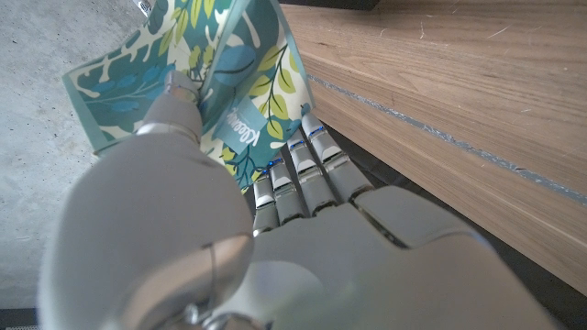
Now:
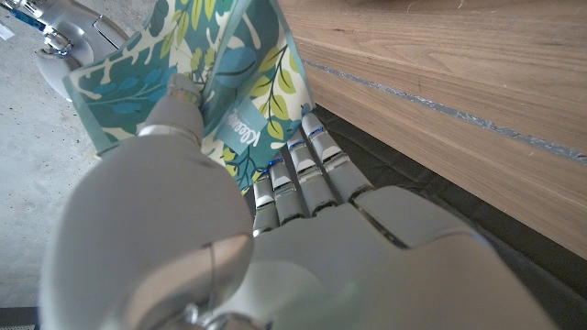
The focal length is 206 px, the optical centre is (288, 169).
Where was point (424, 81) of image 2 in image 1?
[396, 96]
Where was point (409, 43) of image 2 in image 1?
[383, 62]
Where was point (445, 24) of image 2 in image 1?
[410, 50]
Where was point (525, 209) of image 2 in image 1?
[481, 213]
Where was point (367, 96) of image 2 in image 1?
[348, 105]
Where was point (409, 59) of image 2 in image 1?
[383, 76]
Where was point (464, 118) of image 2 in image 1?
[430, 131]
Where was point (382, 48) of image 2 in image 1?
[361, 64]
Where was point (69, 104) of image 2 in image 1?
[48, 97]
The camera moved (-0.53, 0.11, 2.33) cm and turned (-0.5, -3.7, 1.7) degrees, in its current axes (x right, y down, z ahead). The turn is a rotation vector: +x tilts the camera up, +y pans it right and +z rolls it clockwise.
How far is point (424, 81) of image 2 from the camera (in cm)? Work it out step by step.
Same point in image 1: (396, 96)
Lens distortion: small, but non-square pixels can throw off triangulation
Depth by eye ≈ 32.3 cm
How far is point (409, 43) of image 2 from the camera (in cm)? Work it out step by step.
Same point in image 1: (383, 62)
Lens distortion: small, but non-square pixels can throw off triangulation
Depth by eye ≈ 29.0 cm
